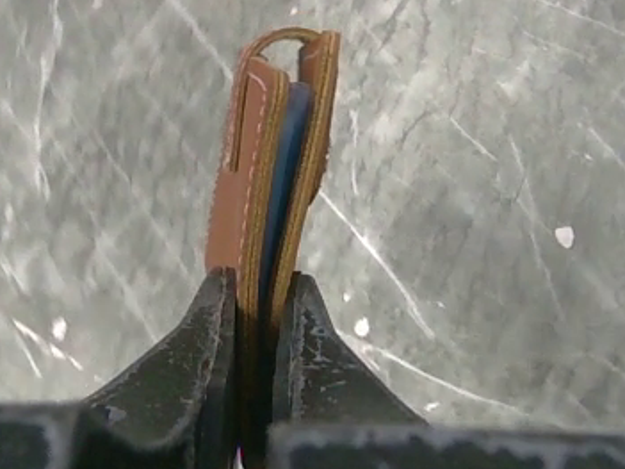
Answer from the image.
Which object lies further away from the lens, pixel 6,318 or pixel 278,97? pixel 6,318
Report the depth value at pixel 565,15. around 36.7 cm
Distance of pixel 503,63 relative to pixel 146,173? around 19.1 cm
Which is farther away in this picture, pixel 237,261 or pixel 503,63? pixel 503,63
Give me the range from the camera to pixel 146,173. around 34.7 cm
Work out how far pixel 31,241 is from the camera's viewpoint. around 33.9 cm
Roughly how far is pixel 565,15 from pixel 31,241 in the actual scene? around 29.9 cm
